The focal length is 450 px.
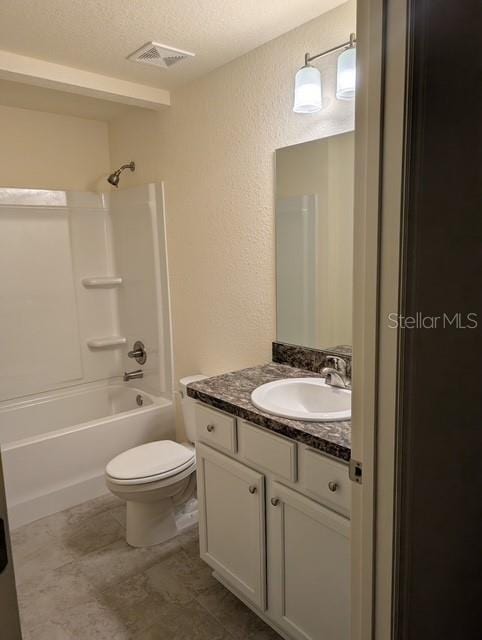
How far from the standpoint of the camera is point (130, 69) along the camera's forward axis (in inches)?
92.7

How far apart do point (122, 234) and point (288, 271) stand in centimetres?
165

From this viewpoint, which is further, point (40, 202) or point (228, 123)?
point (40, 202)

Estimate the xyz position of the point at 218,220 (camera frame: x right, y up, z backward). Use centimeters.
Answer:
(-12, 55, -249)

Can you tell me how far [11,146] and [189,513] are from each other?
261 cm

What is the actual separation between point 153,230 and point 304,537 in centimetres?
212

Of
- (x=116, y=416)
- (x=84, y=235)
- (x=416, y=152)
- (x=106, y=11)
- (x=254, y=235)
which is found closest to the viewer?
(x=416, y=152)

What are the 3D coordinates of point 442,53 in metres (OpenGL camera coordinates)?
(0.38, 0.50, -0.85)

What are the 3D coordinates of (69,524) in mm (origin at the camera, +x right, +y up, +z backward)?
(-945, -1127, -2498)

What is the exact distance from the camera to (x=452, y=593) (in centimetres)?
117

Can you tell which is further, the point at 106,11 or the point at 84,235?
the point at 84,235

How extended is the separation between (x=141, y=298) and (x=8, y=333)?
2.98ft

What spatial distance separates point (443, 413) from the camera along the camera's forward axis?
1.01 m

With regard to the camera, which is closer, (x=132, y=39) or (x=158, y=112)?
(x=132, y=39)

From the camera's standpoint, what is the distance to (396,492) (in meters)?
0.89

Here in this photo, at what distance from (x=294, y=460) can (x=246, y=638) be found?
0.82 metres

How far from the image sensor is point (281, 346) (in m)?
2.20

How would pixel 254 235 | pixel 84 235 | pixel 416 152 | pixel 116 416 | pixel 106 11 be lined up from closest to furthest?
1. pixel 416 152
2. pixel 106 11
3. pixel 254 235
4. pixel 116 416
5. pixel 84 235

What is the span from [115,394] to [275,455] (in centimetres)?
223

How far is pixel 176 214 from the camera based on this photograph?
2.80 m

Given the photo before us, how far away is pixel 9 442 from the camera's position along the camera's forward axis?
2.75 metres

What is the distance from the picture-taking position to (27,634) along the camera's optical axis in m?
1.76

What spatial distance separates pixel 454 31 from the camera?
88 centimetres
